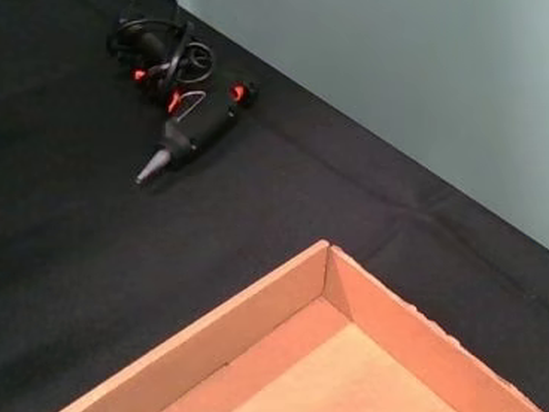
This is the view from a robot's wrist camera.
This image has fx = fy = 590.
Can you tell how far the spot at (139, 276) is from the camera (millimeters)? 323mm
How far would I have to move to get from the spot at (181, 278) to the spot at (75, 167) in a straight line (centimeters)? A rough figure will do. 11cm
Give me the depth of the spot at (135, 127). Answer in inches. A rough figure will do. 16in
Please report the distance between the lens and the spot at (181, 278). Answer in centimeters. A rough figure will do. 32cm
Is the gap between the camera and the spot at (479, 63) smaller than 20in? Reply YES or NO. NO
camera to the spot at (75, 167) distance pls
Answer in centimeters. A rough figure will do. 38cm
